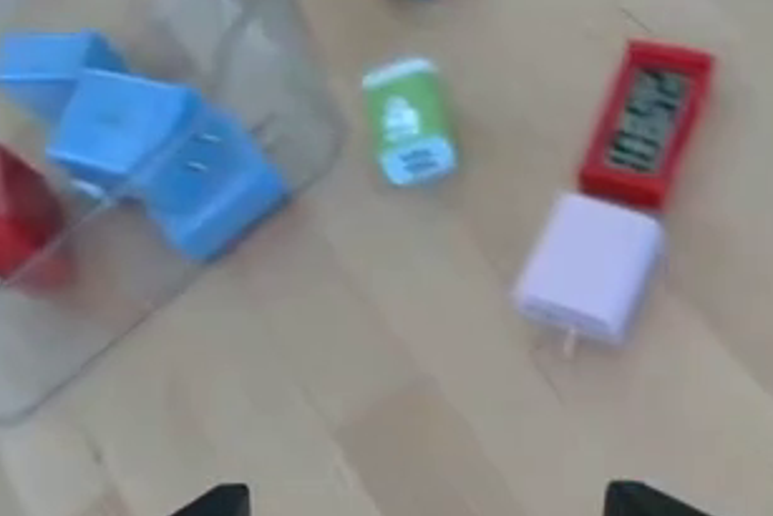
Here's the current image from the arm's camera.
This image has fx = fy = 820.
narrower than 2cm, the pink plug block at x=577, y=293? -> no
camera to the pink plug block at x=577, y=293 distance pls -> roughly 29.7cm
What distance is there between the pink plug block at x=577, y=293 and the red rectangular digital clock at x=660, y=84? -> roughly 9.9cm
